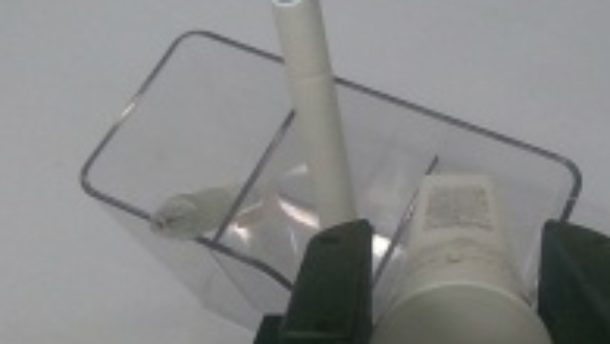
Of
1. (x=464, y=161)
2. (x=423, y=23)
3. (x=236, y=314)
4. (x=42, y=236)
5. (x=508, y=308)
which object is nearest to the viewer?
(x=508, y=308)

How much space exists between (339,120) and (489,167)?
0.05 m

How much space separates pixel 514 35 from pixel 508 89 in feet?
0.10

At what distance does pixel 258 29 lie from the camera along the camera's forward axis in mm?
352

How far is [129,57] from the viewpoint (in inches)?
14.01

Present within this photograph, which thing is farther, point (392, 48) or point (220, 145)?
point (392, 48)

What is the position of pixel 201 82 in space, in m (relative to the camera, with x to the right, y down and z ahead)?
(-0.032, -0.028, 0.224)

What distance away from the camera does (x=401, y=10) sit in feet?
1.12

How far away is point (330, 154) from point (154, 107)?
0.180 feet

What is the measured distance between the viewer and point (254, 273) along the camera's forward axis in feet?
0.60

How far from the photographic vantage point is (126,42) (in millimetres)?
362

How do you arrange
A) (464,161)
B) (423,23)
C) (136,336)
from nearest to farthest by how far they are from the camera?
1. (464,161)
2. (136,336)
3. (423,23)

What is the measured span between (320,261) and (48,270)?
239 millimetres

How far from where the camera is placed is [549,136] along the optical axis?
295mm

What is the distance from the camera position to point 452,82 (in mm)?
317

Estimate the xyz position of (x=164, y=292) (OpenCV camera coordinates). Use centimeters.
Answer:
(-5.8, 5.1, 28.9)

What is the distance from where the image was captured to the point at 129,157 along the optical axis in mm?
207

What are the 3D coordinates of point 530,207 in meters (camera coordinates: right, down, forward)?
(0.065, 0.010, 0.191)

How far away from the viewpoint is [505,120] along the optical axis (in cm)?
30.2

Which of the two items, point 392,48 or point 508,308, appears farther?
point 392,48

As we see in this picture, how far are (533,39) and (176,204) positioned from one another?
21.0 centimetres

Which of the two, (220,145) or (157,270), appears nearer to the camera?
(220,145)

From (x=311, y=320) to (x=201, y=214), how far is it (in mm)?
113
